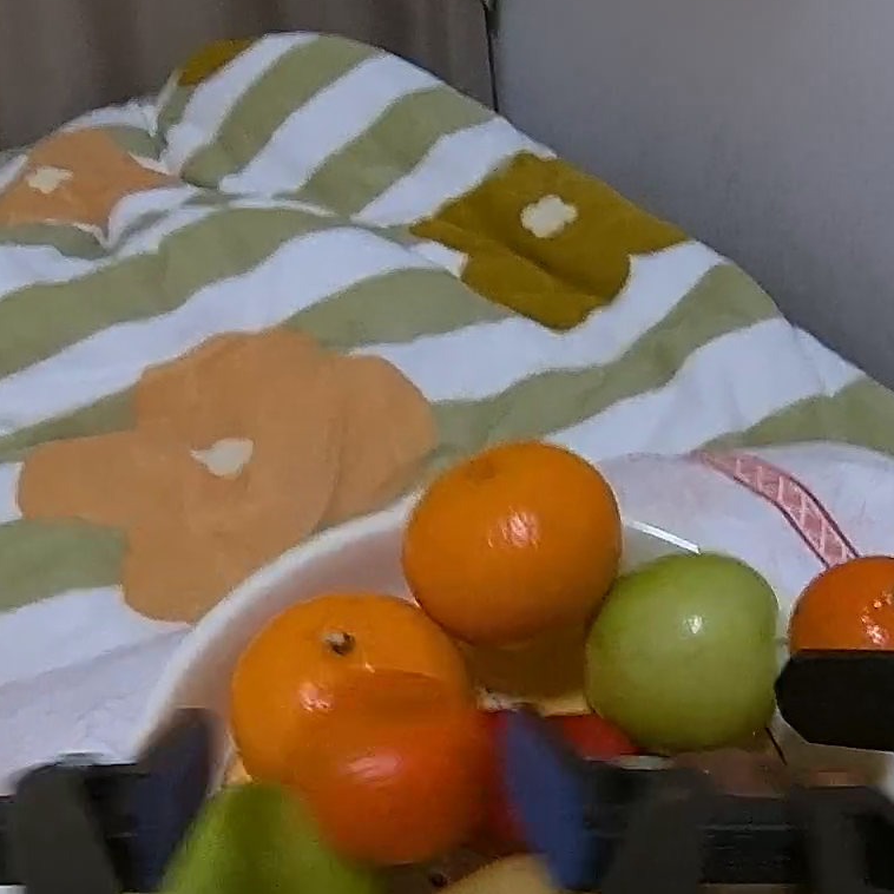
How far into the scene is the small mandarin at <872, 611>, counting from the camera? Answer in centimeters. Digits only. 14.8
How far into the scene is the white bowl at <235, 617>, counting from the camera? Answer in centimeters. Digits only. 24.2
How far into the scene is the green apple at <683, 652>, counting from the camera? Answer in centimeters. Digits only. 20.8
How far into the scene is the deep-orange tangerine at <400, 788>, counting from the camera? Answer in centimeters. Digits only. 16.6
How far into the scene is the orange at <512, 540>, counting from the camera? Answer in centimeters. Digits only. 21.8
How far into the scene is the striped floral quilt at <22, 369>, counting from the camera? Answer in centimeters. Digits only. 66.6
